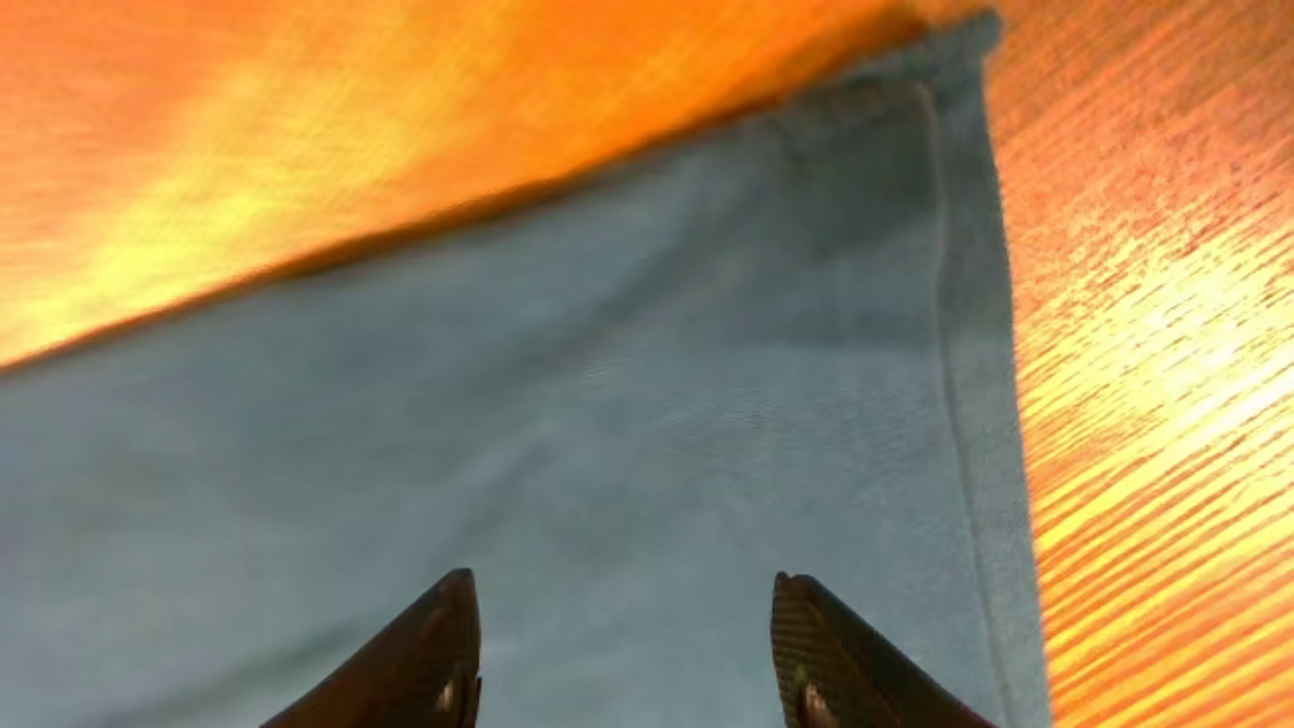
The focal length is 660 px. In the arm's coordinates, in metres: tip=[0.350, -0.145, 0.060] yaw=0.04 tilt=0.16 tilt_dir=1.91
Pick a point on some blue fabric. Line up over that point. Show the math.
Blue fabric: pixel (631, 401)
Going straight down, the gripper lands at: (655, 420)
Gap right in the picture ≈ -0.006 m
Gap up in the picture ≈ 0.005 m
Picture right, in the arm's axes = (cos(yaw), sin(yaw)) = (cos(0.04), sin(0.04)) = (0.999, 0.040)
Picture up, in the arm's axes = (-sin(yaw), cos(yaw)) = (-0.040, 0.999)
Move = gap right × picture right + gap up × picture up = -0.006 × (0.999, 0.040) + 0.005 × (-0.040, 0.999) = (-0.006, 0.005) m
Goal = tip + move = (0.350, -0.145) + (-0.006, 0.005) = (0.344, -0.140) m
Length of the move = √((-0.006)² + 0.005²) = 0.008 m
Lined up to begin with (within 0.02 m)? 0.008 < 0.02, so yes
